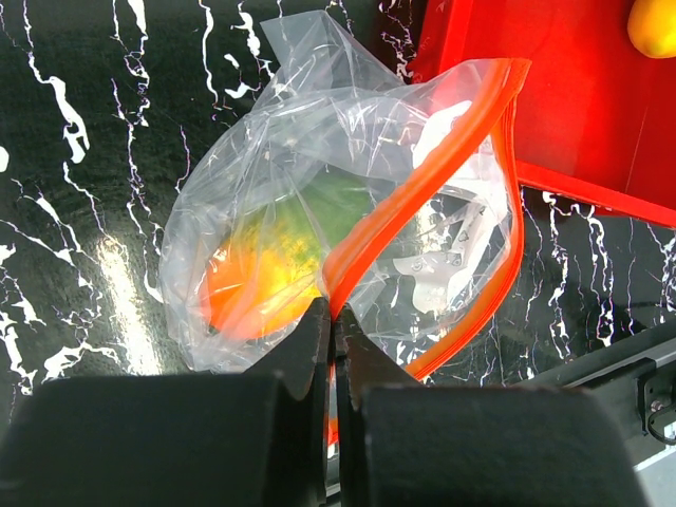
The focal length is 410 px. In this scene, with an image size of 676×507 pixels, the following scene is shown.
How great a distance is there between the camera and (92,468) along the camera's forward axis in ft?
0.10

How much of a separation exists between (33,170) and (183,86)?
0.11m

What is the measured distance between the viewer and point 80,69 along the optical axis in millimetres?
256

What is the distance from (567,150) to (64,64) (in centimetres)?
40.6

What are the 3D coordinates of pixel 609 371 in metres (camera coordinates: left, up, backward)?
(-0.303, -0.128, -0.456)

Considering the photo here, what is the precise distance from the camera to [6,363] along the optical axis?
0.26 meters

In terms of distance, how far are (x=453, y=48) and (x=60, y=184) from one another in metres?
0.26

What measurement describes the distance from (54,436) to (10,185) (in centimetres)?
29.1

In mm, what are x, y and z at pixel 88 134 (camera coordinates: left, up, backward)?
(161, 79, -261)

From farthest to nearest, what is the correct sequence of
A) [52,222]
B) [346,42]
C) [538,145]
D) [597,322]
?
[597,322] → [538,145] → [346,42] → [52,222]

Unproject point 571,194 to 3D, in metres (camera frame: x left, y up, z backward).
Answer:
(-0.168, 0.045, -0.295)

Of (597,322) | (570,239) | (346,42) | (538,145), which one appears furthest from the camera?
(597,322)

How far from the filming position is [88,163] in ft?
0.86

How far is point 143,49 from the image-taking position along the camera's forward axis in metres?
0.27

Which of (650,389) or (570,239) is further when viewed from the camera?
(650,389)

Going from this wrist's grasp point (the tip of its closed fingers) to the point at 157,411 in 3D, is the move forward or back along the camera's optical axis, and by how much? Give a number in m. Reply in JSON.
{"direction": "back", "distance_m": 0.116}

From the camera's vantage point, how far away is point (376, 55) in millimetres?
316

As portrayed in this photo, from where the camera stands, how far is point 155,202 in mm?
280

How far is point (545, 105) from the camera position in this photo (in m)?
0.37

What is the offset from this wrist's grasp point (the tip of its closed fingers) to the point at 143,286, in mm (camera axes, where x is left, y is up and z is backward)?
(134, -1, -134)

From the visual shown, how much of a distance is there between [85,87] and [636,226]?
1.679 feet

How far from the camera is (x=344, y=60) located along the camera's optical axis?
29.6 centimetres

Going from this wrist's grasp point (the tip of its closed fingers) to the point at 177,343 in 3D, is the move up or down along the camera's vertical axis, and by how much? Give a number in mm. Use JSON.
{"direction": "down", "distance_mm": 43}

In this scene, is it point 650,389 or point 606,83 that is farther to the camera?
point 650,389

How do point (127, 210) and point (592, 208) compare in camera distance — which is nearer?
point (127, 210)

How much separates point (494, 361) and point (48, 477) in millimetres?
410

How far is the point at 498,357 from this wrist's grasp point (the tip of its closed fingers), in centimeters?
29.9
